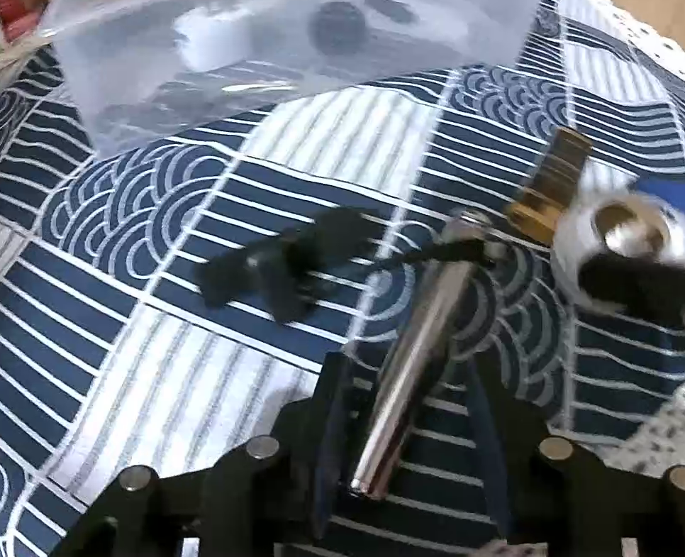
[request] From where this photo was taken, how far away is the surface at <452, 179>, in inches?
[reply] Approximately 6.8 inches.
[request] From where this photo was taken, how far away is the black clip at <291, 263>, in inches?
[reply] Approximately 5.3 inches.
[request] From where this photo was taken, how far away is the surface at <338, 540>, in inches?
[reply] Approximately 3.8 inches.
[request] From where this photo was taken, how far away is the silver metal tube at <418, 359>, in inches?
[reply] Approximately 4.4 inches.
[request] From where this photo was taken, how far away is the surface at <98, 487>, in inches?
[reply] Approximately 4.0 inches.
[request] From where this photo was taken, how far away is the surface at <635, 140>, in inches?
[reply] Approximately 7.8 inches.
